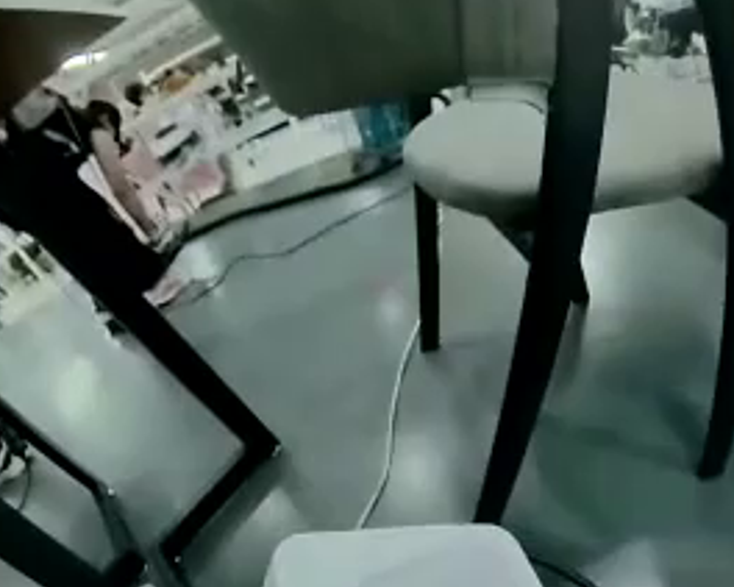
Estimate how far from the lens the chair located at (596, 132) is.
~265 millimeters
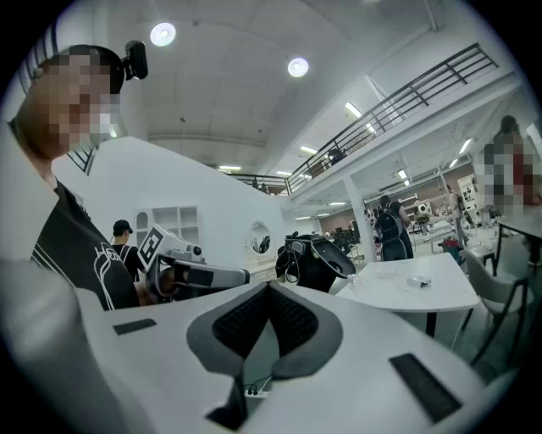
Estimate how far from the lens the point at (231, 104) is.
~3488 millimeters
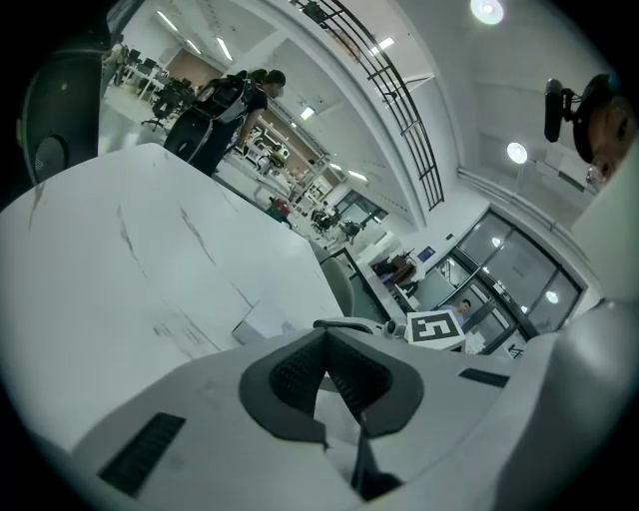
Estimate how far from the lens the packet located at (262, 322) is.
~179 millimeters
